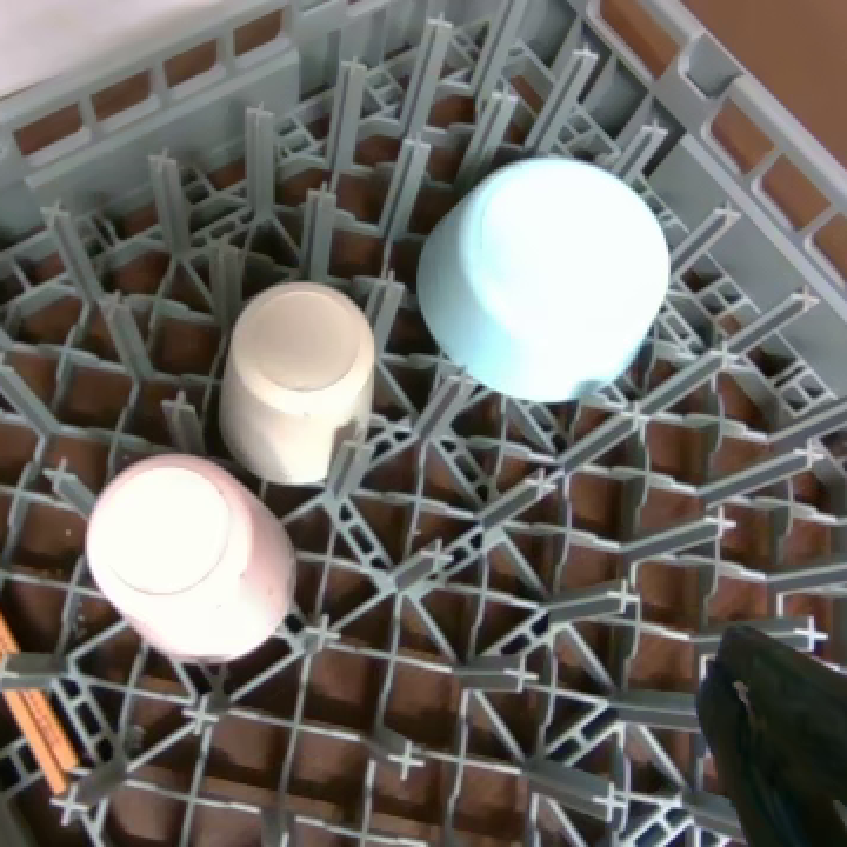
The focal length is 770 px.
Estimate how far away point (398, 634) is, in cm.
36.6
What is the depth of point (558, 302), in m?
0.331
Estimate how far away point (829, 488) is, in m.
0.397
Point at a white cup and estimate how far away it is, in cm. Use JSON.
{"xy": [299, 375], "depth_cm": 29.8}
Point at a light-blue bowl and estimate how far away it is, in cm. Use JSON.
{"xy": [544, 255], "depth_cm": 33.6}
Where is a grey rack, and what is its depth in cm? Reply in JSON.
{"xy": [779, 485], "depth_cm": 39.1}
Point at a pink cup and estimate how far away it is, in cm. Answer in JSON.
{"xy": [189, 544], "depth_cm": 25.2}
